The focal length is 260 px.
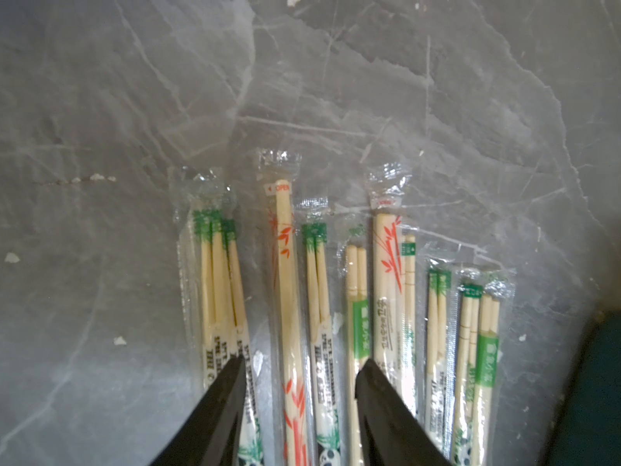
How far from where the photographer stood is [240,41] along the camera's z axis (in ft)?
0.374

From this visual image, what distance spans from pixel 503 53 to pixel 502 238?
0.335 feet

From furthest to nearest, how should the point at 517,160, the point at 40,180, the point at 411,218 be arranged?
the point at 517,160
the point at 411,218
the point at 40,180

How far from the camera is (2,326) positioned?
3.72 inches

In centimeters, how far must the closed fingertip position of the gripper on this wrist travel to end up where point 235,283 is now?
4.4

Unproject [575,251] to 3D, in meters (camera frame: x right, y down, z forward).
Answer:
(0.173, 0.011, 0.181)

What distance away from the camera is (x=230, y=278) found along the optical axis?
116mm

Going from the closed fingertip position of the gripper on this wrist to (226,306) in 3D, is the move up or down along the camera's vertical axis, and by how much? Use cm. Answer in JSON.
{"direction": "up", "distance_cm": 1.8}

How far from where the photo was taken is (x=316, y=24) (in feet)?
0.406

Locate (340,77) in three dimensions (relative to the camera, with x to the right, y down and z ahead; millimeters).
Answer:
(14, -72, 129)

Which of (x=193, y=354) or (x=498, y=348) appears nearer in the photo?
(x=193, y=354)

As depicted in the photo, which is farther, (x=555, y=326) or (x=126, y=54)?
(x=555, y=326)

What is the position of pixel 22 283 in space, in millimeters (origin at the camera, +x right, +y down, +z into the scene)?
(-113, 19, 95)

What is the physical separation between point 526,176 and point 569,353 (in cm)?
11.6

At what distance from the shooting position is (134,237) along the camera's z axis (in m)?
0.106

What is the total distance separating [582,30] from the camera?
174mm

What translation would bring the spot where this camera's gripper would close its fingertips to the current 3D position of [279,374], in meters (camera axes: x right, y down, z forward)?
(-0.010, 0.016, 0.031)

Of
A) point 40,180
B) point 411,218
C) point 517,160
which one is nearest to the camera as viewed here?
point 40,180

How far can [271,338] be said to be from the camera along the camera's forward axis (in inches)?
4.93

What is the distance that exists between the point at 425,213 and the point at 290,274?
0.082 metres

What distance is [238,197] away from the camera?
11.7 cm

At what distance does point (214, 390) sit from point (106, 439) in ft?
0.252

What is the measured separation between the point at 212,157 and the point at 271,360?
0.306ft

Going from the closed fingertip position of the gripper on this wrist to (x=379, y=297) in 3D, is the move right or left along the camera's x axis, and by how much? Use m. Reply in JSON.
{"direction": "right", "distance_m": 0.040}

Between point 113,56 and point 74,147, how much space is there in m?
0.038

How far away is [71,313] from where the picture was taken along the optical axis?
10.1 cm
